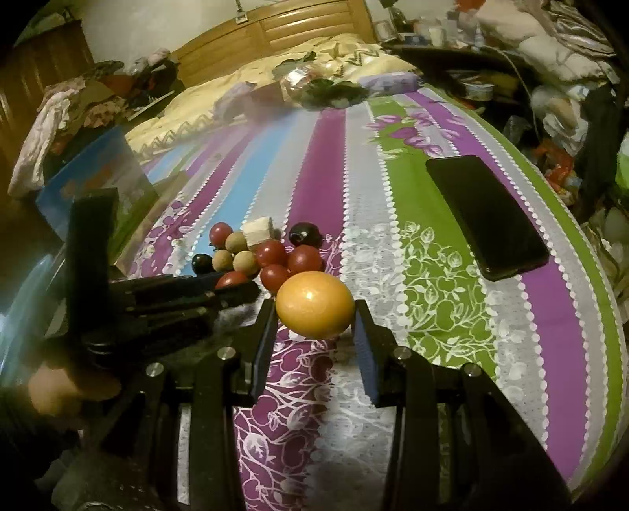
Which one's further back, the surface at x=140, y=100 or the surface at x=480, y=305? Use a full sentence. Seen from the camera, of the surface at x=140, y=100 and the surface at x=480, y=305 the further one is the surface at x=140, y=100.
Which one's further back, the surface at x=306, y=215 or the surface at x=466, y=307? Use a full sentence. Seen from the camera, of the surface at x=306, y=215 and the surface at x=466, y=307 the further one is the surface at x=306, y=215.
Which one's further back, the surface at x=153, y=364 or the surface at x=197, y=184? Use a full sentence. Seen from the camera, of the surface at x=153, y=364 and the surface at x=197, y=184 the further one is the surface at x=197, y=184.
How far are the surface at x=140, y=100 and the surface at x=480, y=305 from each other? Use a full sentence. The straight-line distance between the surface at x=140, y=100 and the surface at x=480, y=305 is 202.8cm.
